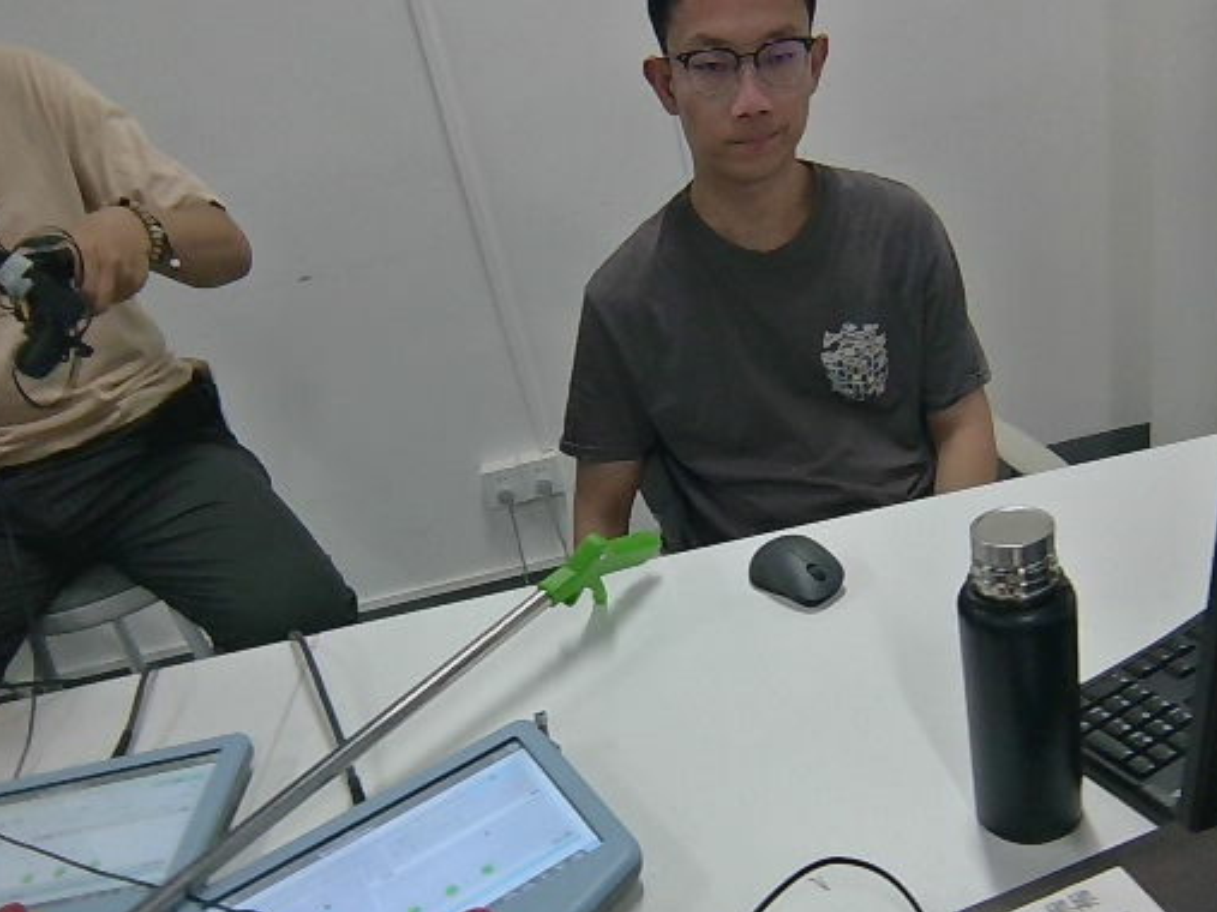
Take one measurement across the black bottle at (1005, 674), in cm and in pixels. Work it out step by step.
True span ≈ 6.5 cm
Edges: (965, 676), (1076, 672)
Span in pixels = √((1076 - 965)² + (676 - 672)²) = 111 px
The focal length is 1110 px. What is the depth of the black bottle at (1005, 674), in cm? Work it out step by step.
Depth = focal length · true span / span in pixels = 1110 · 6.5 / 111 = 65.0 cm
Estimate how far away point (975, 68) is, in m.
2.107
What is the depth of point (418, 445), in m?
2.353
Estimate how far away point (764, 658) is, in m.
0.968
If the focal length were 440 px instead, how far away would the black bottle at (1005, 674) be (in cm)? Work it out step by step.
Depth = focal length · true span / span in pixels = 440 · 6.5 / 111 = 25.8 cm
